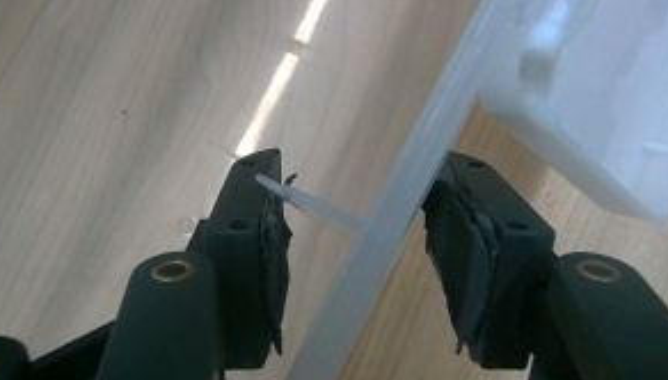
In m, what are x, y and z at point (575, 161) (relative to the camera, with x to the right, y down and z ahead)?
(0.040, -0.005, 0.083)

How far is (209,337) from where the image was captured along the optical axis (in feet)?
0.205

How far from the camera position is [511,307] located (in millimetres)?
80

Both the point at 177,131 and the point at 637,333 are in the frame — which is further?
the point at 177,131

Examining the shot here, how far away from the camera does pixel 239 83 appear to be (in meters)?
0.179

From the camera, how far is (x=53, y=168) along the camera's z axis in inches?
7.29

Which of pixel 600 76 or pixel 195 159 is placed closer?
pixel 600 76

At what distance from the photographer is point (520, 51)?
0.072m

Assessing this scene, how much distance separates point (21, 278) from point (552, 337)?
0.593ft

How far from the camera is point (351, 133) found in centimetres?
16.9

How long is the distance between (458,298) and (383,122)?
0.295 ft

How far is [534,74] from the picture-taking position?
2.90 inches

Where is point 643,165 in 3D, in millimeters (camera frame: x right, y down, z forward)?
(58, -5, 95)

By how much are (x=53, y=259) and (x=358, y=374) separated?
117 mm

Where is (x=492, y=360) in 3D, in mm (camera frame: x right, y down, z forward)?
(26, 28, 82)

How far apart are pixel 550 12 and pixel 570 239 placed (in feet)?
0.326

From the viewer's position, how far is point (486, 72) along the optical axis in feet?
0.269

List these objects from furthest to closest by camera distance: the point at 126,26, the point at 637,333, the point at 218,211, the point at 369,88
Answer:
the point at 126,26 → the point at 369,88 → the point at 218,211 → the point at 637,333

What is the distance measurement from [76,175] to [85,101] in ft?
0.095

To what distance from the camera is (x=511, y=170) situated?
0.157 m

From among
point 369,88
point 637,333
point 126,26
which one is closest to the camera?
point 637,333

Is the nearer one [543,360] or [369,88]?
[543,360]

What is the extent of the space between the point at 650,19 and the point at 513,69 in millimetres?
40
